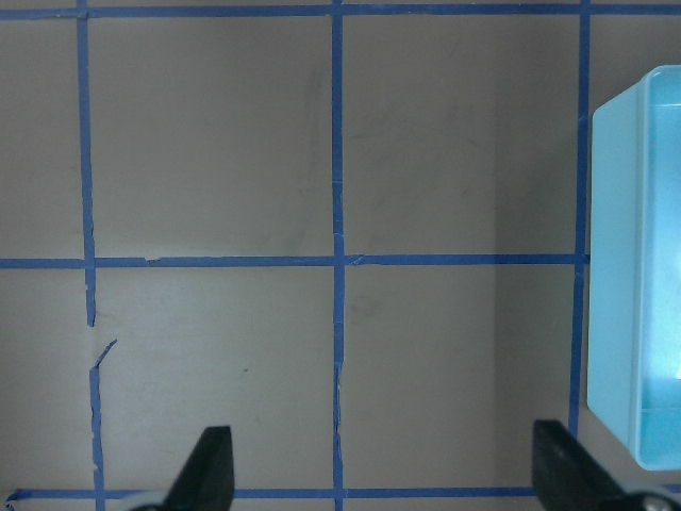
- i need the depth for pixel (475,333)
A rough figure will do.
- The depth is 491 mm.
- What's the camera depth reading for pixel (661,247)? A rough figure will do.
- I'd say 486 mm.
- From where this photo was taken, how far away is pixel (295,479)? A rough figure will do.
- Close to 502 mm.
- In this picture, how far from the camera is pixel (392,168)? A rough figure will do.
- About 478 mm from the camera.
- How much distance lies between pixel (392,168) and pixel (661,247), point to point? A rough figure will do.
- Best guess: 279 mm.
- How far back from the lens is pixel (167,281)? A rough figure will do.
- Its depth is about 486 mm.
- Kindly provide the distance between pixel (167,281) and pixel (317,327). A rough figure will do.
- Somewhere around 155 mm.
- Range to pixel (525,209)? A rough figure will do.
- The depth is 482 mm.
